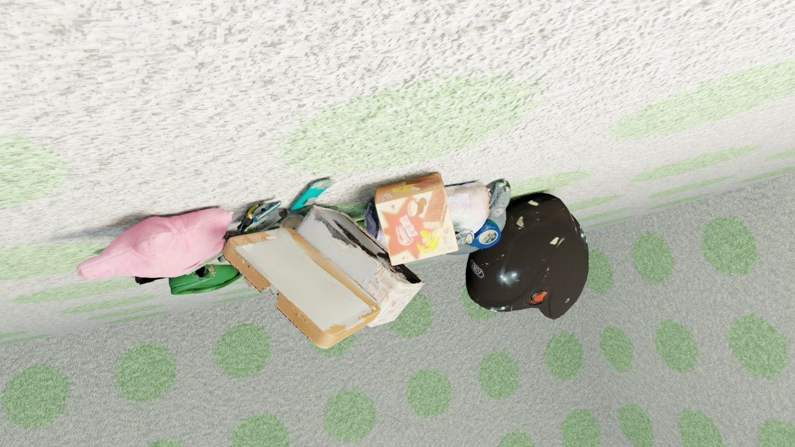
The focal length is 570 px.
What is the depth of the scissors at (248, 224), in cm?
77.3
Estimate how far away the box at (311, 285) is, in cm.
75.3
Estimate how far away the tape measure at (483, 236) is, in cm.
101.4
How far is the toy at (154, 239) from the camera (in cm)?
72.8
